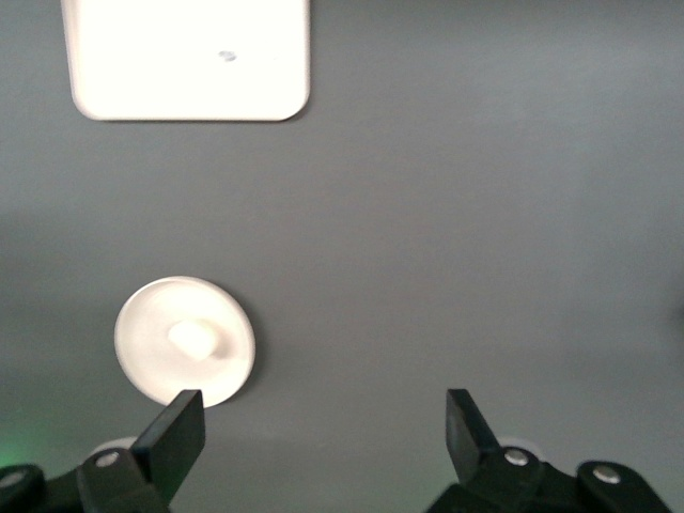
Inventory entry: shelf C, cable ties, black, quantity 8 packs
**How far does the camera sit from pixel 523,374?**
59 centimetres from the camera.

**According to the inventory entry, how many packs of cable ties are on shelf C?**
8 packs

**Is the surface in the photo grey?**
Yes, it is grey.

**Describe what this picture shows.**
A round white object with a raised centre and a white object with rounded corners sit on a grey surface, with two black gripper fingers at the bottom edge.

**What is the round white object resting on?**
The round white object is resting on a plain grey surface.

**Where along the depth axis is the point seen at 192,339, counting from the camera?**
Depth: 56 centimetres.

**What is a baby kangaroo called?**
A joey

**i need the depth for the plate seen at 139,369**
Roughly 60 centimetres.

